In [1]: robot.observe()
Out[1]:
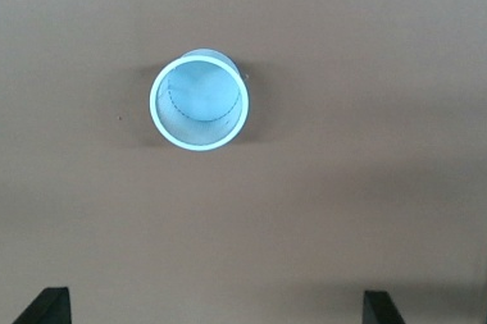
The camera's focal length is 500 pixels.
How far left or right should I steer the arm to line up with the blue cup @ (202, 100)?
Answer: Left: 4.5 cm.
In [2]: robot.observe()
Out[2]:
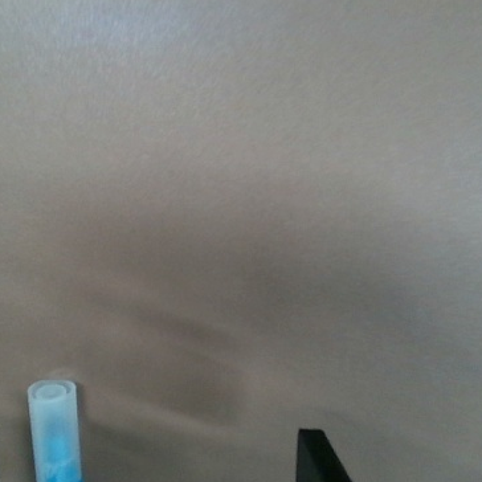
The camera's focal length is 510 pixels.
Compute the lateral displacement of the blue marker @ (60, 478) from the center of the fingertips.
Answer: Left: 3.2 cm.
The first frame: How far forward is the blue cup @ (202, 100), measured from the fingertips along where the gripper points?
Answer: 39.5 cm.
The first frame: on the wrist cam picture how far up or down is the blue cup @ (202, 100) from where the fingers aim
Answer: Up: 3.9 cm.
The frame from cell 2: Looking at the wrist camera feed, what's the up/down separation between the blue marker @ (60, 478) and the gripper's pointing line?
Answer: Down: 1.7 cm.
